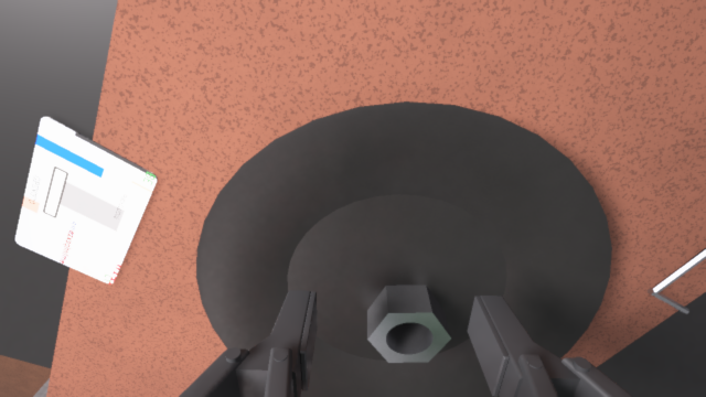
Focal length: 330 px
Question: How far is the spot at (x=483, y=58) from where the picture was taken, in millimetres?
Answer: It's roughly 134 millimetres from the lens.

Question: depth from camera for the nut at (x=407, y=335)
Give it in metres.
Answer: The nut at (x=407, y=335) sits about 0.193 metres away.

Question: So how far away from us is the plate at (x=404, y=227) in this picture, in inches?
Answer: Its depth is about 6.6 inches.

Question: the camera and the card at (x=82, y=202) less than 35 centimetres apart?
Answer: yes

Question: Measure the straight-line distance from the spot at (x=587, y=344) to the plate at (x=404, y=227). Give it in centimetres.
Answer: About 15.1 centimetres, straight-line.

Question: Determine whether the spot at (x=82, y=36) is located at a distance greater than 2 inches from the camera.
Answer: yes

